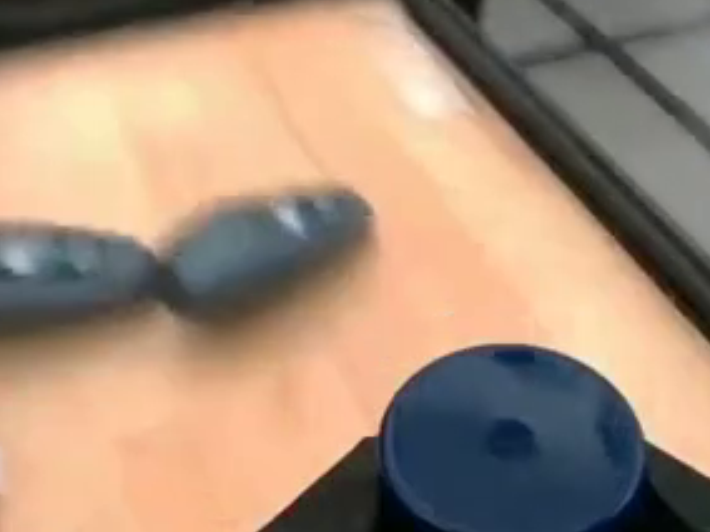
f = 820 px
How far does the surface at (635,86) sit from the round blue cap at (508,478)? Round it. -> 219 cm
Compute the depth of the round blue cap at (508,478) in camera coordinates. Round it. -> 8 cm
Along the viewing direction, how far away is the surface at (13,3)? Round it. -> 52 cm
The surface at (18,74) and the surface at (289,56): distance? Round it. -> 16 cm
